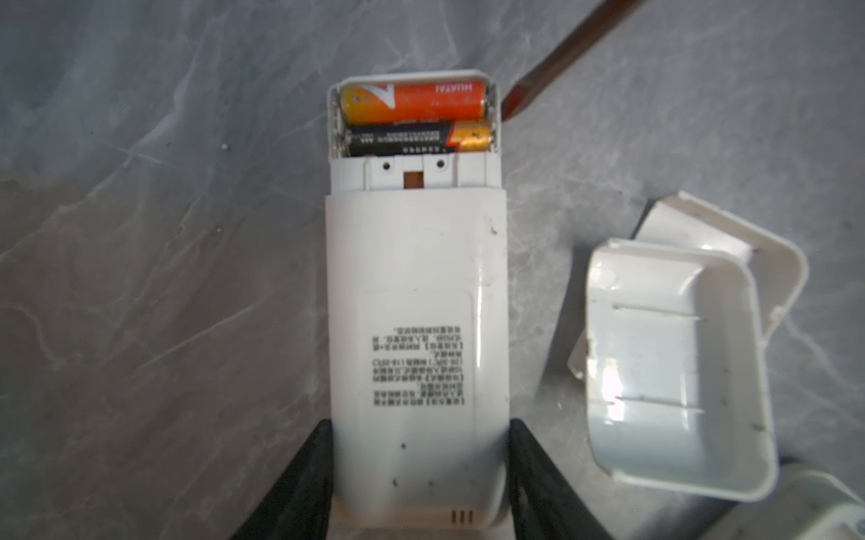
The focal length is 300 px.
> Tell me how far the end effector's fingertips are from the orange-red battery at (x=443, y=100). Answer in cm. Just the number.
9.6
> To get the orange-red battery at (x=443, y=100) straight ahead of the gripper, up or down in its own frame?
up
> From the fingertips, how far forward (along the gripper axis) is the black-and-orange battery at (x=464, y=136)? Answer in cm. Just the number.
3.2
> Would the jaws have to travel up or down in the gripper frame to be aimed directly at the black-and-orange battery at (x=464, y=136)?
up
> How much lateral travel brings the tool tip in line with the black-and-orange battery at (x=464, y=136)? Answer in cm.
1.3 right
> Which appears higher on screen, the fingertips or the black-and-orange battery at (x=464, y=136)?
the black-and-orange battery at (x=464, y=136)
